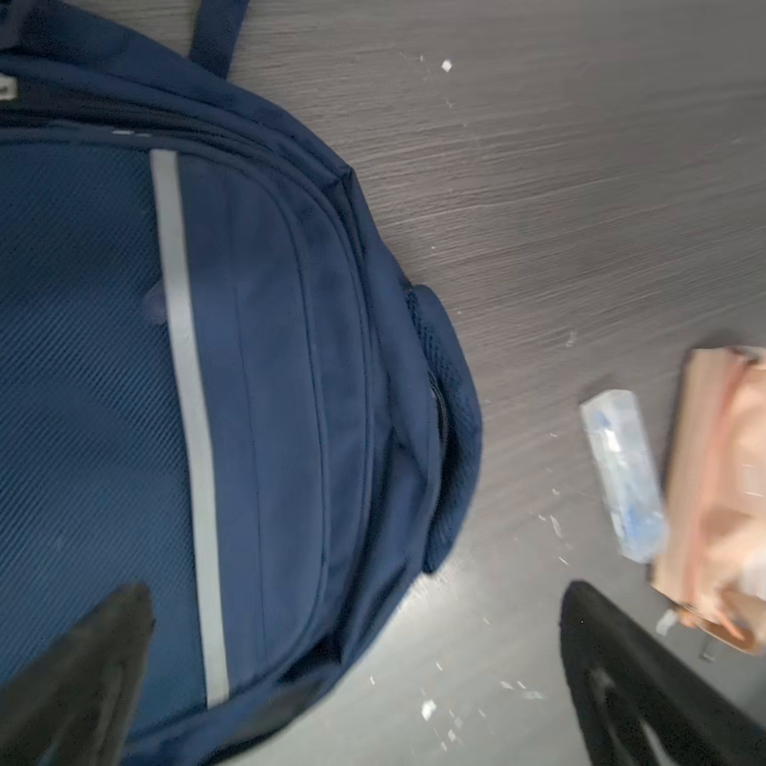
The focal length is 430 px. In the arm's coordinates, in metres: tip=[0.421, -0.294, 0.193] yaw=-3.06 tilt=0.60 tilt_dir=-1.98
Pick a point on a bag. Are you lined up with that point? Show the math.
Bag: pixel (731, 477)
Going straight down, the gripper lands at: (270, 500)
Offset right in the picture ≈ 0.386 m
Offset up in the picture ≈ -0.021 m (as if seen from straight overhead; perspective puts the point's pixel above the landing spot)
Picture right, in the arm's axes = (cos(yaw), sin(yaw)) = (cos(-3.06), sin(-3.06)) = (-0.997, -0.082)
Picture up, in the arm's axes = (-sin(yaw), cos(yaw)) = (0.082, -0.997)
Move = offset right × picture right + offset up × picture up = 0.386 × (-0.997, -0.082) + (-0.021) × (0.082, -0.997) = (-0.387, -0.011) m
Target = tip + move = (0.421, -0.294) + (-0.387, -0.011) = (0.034, -0.305) m
Length of the move = √((-0.387)² + (-0.011)²) = 0.387 m
Lined up (within 0.02 m)? 0.387 ≥ 0.02, so no
